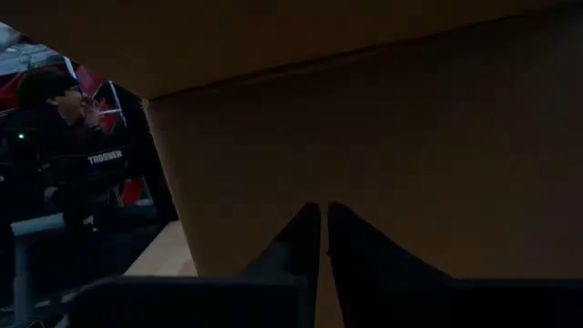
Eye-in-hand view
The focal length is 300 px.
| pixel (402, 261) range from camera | 0.063 metres |
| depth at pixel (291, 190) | 0.183 metres |
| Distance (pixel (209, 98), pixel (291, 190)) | 0.073 metres |
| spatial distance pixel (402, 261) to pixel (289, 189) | 0.122 metres |
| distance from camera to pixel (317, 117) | 0.179 metres |
